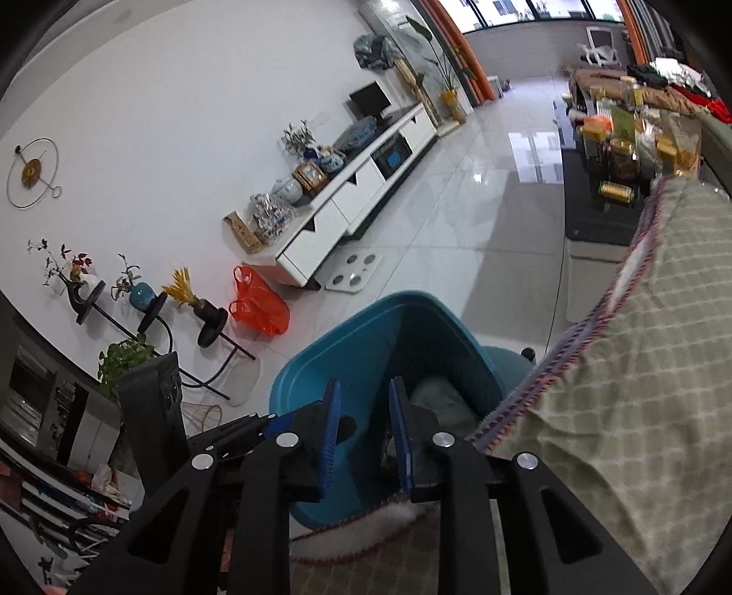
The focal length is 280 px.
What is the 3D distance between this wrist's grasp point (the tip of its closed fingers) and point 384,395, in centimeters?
25.1

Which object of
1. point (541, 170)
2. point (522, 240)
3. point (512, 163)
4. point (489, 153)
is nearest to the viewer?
point (522, 240)

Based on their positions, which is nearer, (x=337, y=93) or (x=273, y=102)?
(x=273, y=102)

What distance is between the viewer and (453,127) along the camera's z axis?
215.3 centimetres

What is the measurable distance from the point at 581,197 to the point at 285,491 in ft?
2.749

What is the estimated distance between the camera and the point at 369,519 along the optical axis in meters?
0.104

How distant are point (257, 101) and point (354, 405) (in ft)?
6.319

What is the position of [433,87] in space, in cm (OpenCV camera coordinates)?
(71.2, -228.3, 205.6)

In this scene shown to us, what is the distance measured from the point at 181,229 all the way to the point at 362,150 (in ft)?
4.005

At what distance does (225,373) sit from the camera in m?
1.516

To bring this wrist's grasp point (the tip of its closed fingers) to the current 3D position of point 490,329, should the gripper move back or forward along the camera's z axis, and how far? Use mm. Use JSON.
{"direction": "forward", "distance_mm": 781}

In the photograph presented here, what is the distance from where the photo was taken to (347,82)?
1.775m

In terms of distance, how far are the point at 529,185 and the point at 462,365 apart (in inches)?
58.44

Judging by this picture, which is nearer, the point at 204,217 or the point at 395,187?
the point at 204,217

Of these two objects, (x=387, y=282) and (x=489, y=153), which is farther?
(x=489, y=153)

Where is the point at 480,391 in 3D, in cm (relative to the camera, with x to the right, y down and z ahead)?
(10.0, 6.4, 21.7)

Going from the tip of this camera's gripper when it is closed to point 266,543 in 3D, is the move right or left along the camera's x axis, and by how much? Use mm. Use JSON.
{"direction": "left", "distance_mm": 21}

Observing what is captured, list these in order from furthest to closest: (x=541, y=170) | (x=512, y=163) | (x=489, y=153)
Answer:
1. (x=489, y=153)
2. (x=512, y=163)
3. (x=541, y=170)

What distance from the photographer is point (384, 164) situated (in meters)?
1.712

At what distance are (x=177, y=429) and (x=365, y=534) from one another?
11.9 cm

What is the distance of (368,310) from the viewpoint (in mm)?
296

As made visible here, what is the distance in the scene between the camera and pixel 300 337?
141.9cm

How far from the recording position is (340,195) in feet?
5.043

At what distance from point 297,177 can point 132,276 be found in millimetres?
1111

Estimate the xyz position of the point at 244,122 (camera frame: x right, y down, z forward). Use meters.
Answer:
(-0.731, -1.201, 1.334)

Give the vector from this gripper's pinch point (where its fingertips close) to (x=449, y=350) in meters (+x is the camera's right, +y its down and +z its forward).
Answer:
(0.081, -0.003, 0.127)

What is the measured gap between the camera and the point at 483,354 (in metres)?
0.196
